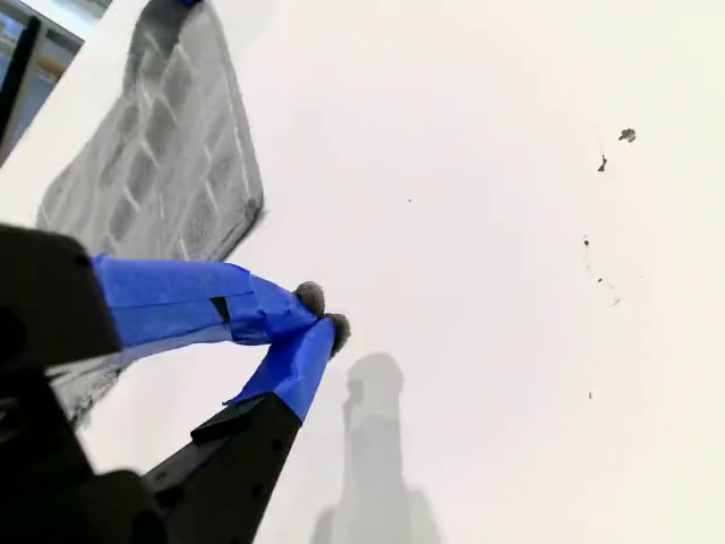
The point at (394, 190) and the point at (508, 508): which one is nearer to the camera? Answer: The point at (508, 508).
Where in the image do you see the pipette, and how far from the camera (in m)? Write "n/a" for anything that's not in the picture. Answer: n/a
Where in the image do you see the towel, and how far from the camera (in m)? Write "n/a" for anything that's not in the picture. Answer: (171, 159), 0.333 metres
